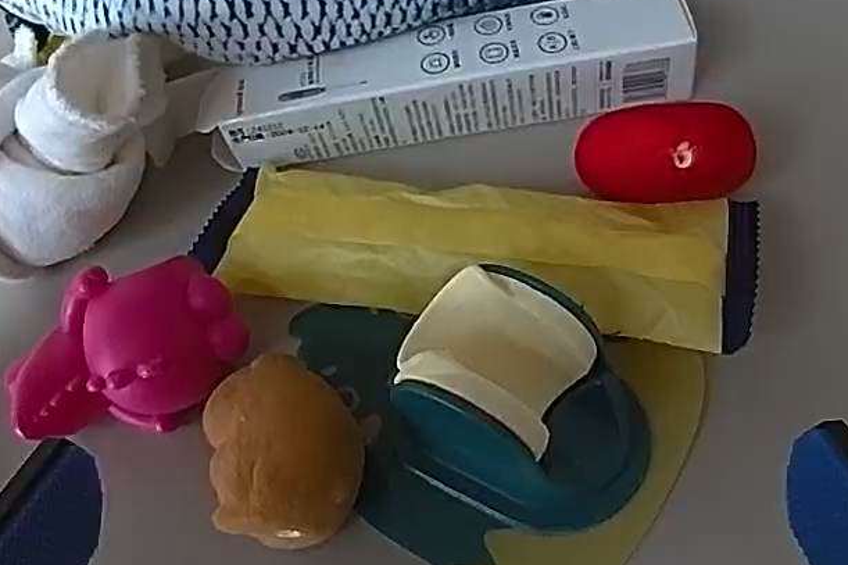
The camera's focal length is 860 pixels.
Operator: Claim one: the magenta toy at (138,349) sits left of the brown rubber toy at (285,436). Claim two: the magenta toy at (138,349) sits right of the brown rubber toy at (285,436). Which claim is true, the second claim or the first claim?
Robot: The first claim.
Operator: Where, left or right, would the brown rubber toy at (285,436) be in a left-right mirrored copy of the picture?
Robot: Right.
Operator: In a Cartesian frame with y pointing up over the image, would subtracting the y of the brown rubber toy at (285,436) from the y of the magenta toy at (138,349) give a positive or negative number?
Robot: Positive.
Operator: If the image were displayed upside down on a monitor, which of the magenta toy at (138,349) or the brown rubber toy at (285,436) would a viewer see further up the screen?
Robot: The brown rubber toy.
